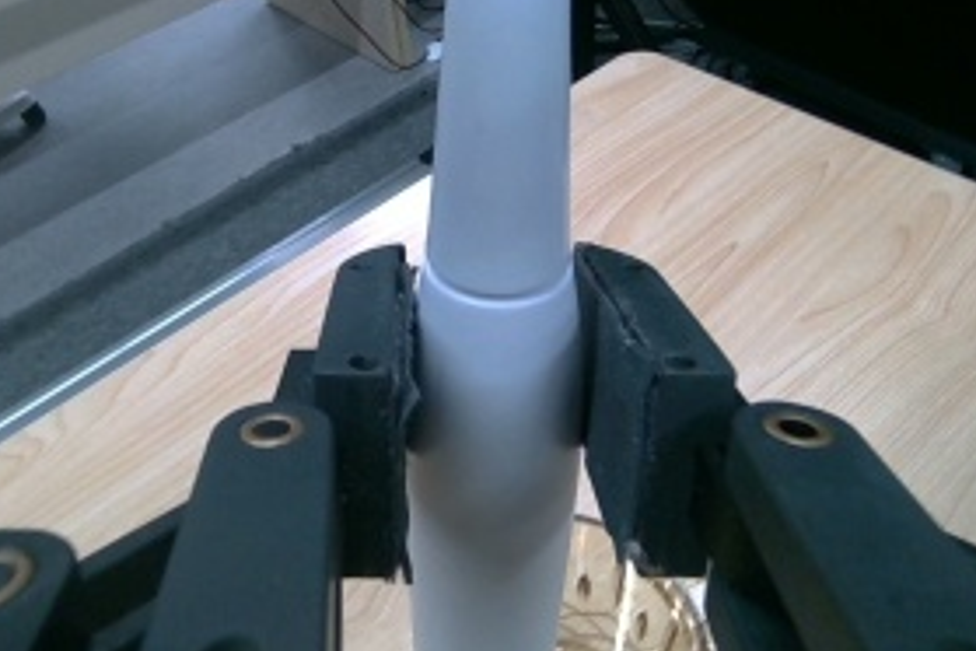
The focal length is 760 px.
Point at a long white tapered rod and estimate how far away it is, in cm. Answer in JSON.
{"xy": [491, 467], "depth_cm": 9.4}
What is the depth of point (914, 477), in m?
0.328
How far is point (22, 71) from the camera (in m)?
1.240
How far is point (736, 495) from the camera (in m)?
0.069
